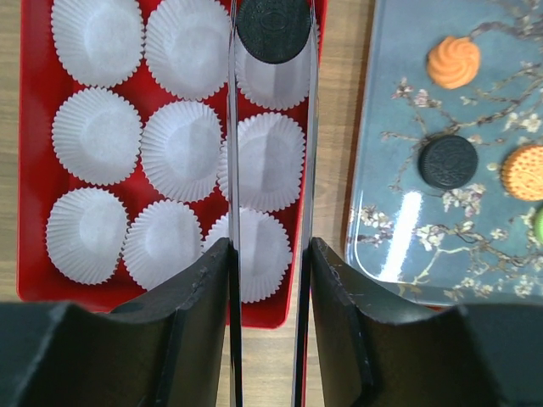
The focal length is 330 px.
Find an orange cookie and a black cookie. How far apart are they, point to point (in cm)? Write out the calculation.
Orange cookie: at (523, 167), depth ≈ 27.7 cm
Black cookie: at (447, 161), depth ≈ 27.4 cm
Gap in the image plane ≈ 6.6 cm
Depth gap = 27.7 − 27.4 = 0.3 cm
Total distance = √(gap in the image plane² + depth gap²) = √(6.6² + 0.3²) = 6.6 cm
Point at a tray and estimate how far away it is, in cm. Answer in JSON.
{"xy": [442, 248], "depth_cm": 29.8}
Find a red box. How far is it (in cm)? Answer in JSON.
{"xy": [47, 85], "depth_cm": 24.4}
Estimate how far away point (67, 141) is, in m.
0.263
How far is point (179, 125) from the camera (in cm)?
26.1
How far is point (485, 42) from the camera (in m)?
0.274
